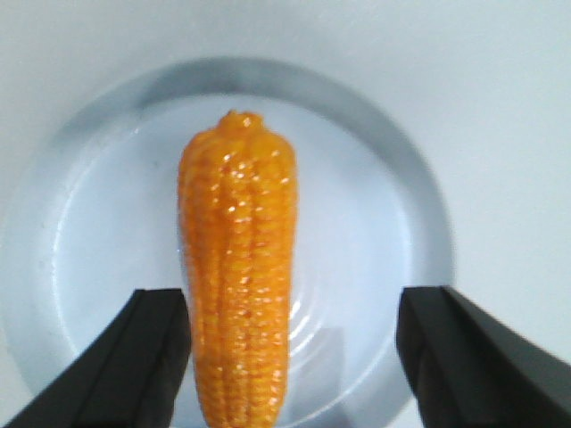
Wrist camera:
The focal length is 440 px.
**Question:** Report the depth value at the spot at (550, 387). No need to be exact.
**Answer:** 7 centimeters

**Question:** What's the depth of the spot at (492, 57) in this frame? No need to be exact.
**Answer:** 18 centimeters

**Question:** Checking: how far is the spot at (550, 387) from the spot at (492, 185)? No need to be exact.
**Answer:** 14 centimeters

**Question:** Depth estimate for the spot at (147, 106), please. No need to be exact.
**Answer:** 18 centimeters

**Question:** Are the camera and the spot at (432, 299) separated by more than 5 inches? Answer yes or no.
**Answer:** no

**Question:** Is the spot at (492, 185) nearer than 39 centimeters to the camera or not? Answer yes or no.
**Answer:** yes

